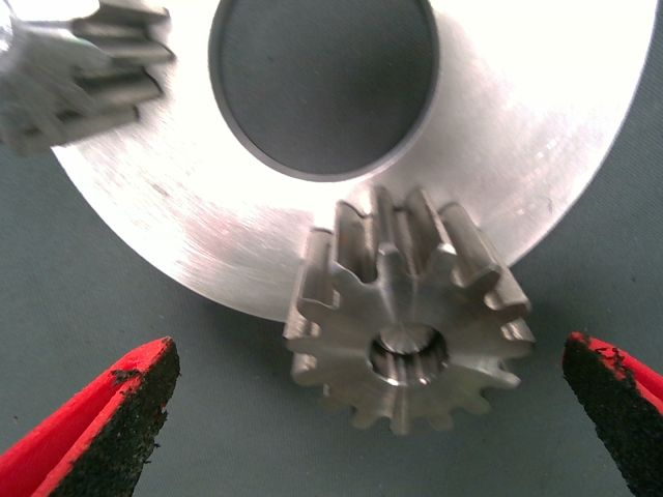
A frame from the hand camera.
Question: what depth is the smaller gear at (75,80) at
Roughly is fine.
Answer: 6 cm

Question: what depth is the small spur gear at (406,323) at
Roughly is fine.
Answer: 8 cm

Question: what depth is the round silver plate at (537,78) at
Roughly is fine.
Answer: 8 cm

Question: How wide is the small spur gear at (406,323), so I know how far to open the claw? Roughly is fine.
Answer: 5 cm

